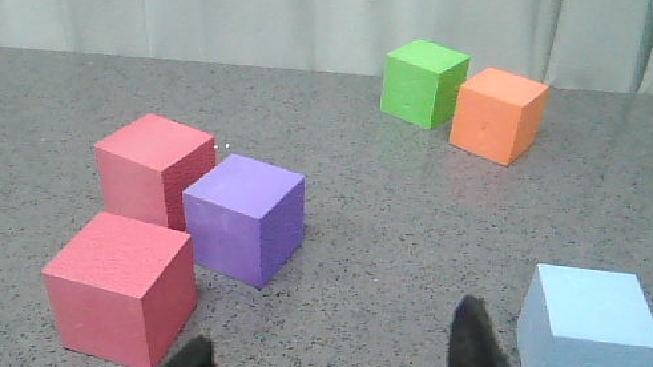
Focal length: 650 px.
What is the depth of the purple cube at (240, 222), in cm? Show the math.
Actual size ≈ 8.3 cm
Opposite edges: (224, 273), (260, 160)
Size in pixels = √((260 − 224)² + (273 − 160)²) = 119 px
Depth = focal length × actual size ÷ size in pixels = 650 × 8.3 ÷ 119 = 45.3 cm
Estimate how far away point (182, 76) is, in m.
0.701
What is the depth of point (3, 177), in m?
0.531
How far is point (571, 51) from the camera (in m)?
0.713
